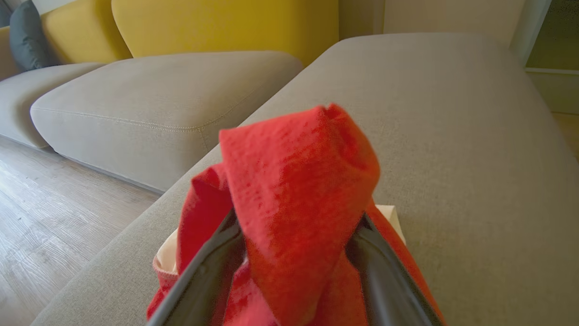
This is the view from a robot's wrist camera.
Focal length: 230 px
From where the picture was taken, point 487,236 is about 20 centimeters away.
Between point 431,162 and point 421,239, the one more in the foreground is point 421,239.
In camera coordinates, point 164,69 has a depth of 77 centimeters.
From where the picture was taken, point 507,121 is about 31 centimeters away.
